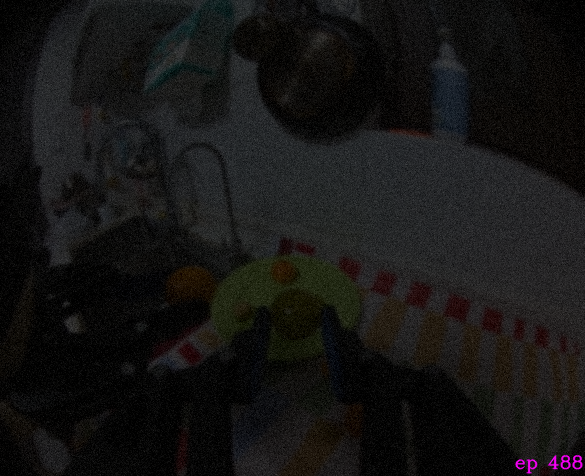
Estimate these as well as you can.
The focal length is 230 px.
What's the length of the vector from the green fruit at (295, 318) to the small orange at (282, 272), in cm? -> 25.1 centimeters
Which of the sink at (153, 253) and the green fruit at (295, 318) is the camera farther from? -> the sink
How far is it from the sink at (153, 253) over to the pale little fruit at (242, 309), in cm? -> 44.0 centimeters
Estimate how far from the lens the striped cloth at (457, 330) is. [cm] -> 26.2 centimeters
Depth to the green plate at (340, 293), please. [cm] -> 33.5 centimeters
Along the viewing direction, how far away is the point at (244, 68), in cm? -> 33.5 centimeters
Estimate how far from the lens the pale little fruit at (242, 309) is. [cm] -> 29.3 centimeters
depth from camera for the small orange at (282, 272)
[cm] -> 36.2 centimeters
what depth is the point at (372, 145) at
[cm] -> 29.8 centimeters
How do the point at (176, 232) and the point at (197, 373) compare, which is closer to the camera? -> the point at (197, 373)
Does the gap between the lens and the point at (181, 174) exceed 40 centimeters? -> yep
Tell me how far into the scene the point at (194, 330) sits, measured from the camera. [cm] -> 29.3 centimeters
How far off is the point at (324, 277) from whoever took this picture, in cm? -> 37.3 centimeters
